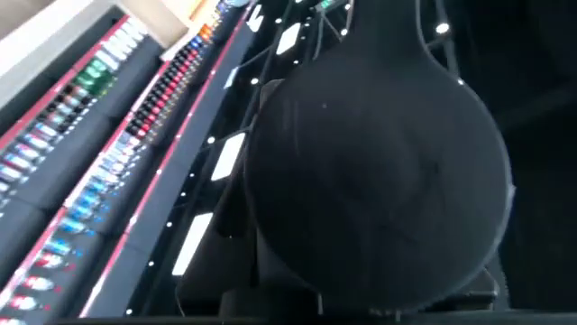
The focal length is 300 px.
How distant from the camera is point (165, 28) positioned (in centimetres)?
85.7

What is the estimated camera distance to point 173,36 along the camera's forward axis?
86.2 centimetres
